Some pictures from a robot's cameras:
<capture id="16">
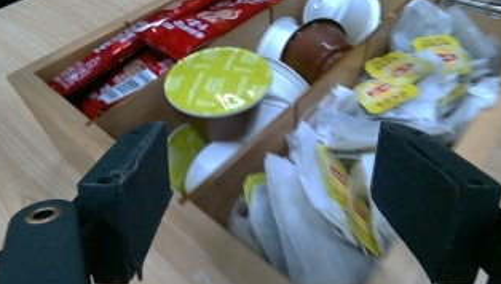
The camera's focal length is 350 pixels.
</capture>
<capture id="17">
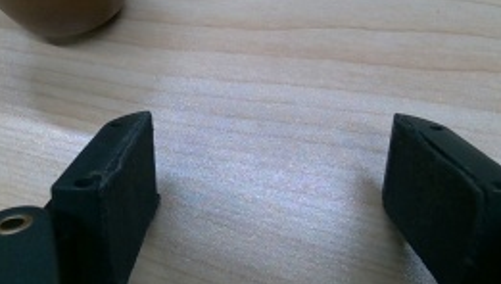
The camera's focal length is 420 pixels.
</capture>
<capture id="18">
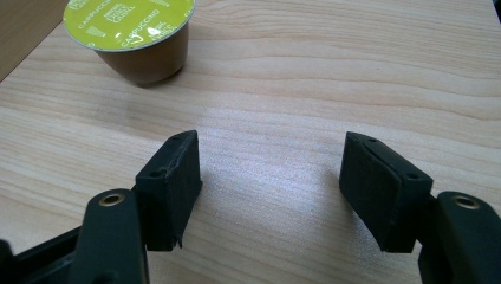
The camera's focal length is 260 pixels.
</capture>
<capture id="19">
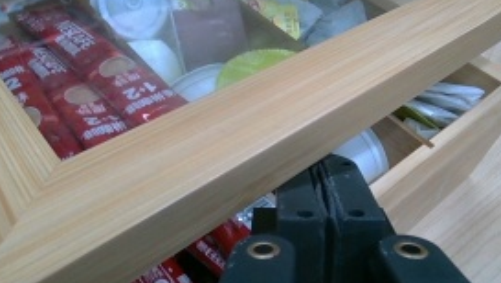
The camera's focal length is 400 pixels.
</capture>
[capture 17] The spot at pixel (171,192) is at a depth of 0.107 m.
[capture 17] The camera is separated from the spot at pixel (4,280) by 0.048 m.
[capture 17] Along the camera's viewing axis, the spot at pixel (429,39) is 0.134 m out.
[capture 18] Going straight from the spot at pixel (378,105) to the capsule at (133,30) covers 0.115 m.
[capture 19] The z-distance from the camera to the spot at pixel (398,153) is 0.173 m.
